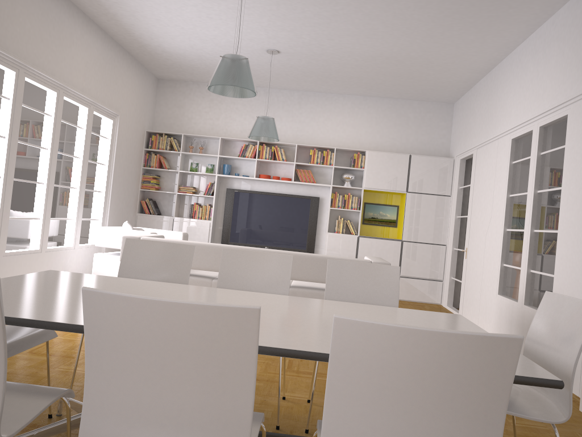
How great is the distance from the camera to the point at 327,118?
9.05 metres

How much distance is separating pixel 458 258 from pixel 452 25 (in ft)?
13.1

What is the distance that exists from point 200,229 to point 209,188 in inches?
28.9

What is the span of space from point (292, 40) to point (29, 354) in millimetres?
4777

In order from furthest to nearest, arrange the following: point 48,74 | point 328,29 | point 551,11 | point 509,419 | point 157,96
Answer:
point 157,96 > point 328,29 > point 48,74 > point 551,11 > point 509,419

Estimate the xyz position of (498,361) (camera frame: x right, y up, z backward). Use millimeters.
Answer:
(518, -383, -1259)

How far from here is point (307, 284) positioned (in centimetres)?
510

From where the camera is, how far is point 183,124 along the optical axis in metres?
9.20

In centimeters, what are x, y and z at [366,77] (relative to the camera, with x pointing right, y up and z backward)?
(118, 204, -786)

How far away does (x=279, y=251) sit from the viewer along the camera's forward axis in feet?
15.9

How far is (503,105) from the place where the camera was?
20.9 feet

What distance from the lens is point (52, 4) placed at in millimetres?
5636

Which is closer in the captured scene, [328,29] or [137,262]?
[137,262]

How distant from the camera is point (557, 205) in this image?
474 centimetres

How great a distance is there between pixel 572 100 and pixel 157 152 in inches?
266

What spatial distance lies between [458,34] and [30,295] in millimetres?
5371

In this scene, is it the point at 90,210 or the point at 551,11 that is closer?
the point at 551,11

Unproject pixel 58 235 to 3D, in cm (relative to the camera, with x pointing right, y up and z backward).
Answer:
(-293, -35, -636)

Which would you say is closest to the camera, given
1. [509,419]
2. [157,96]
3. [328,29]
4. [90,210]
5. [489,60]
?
[509,419]

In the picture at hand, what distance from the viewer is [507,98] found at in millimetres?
6252

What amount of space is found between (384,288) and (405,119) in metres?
6.26

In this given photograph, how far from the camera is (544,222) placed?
16.3 feet

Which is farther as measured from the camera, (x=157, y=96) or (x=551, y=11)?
(x=157, y=96)
